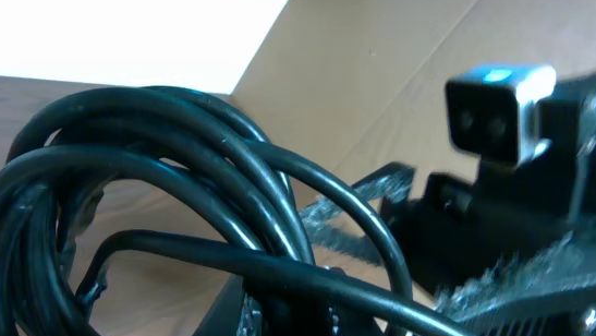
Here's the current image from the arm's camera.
**Question:** Please determine whether the surface at (x=524, y=214) is closer to the camera than the surface at (x=361, y=112). Write 1 for yes and 0 for no.
**Answer:** 1

**Question:** Please compute the straight-line distance between the surface at (x=337, y=243) and the surface at (x=361, y=112).
**Answer:** 73.1 centimetres.

**Question:** Camera distance of the surface at (x=281, y=323)?
**Answer:** 8.3 centimetres.

**Question:** Range to the surface at (x=558, y=121)?
**Answer:** 15.4 centimetres.

**Question:** For my depth test, please say which of the surface at (x=581, y=38) and the surface at (x=337, y=243) is the farther object.
**Answer:** The surface at (x=581, y=38).

**Question:** Give me the depth of the surface at (x=555, y=171).
**Answer:** 16.8 centimetres.

**Question:** The surface at (x=558, y=121) is how far from the surface at (x=281, y=323)?
**Answer:** 14.8 centimetres.

